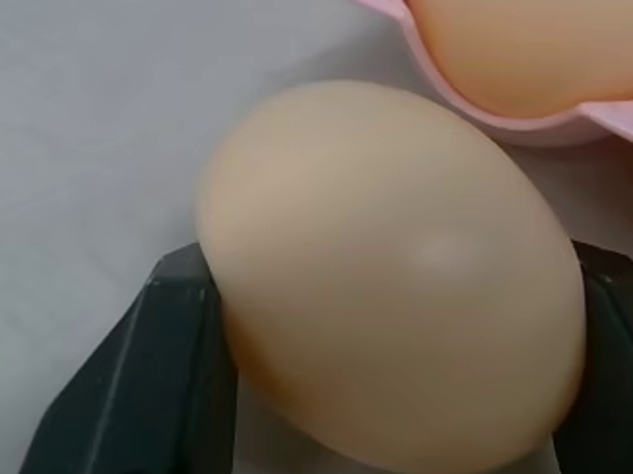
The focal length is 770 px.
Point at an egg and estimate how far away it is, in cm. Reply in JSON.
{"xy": [395, 270], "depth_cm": 7.2}
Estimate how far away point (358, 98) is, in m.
0.086
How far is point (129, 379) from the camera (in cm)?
6.9
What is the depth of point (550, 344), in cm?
7.5
